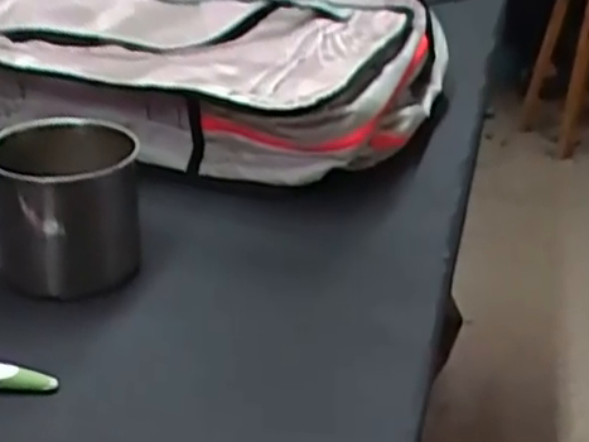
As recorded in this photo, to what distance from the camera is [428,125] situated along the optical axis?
0.837 m

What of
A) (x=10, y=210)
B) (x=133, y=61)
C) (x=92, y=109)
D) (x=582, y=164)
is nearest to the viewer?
(x=10, y=210)

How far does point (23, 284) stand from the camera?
1.834ft

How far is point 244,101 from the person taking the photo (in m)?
0.664

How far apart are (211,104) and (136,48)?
0.664ft

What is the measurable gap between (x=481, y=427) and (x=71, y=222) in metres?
1.260

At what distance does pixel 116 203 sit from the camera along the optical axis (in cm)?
55.7

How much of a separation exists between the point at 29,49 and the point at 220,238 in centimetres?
33.0

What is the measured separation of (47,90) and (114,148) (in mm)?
222

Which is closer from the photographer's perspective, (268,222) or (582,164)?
(268,222)

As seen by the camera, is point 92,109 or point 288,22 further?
point 288,22

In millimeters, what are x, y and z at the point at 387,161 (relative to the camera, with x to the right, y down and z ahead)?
(89, -57, 768)

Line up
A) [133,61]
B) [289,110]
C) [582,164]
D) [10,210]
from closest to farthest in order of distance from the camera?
[10,210] < [289,110] < [133,61] < [582,164]

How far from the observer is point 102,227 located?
21.63 inches

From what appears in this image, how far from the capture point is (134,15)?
3.402ft

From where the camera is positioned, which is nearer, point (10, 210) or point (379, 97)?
point (10, 210)

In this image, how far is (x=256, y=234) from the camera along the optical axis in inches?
25.58

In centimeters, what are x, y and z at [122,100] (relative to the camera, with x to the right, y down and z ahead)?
(-15.5, -10.9, 73.0)

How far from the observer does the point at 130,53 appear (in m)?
0.839

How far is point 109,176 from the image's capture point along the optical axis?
0.541 metres

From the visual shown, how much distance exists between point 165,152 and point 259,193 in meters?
0.102

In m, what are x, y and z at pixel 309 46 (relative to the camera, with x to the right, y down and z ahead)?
(0.016, -0.182, 0.841)

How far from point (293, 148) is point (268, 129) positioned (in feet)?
0.096
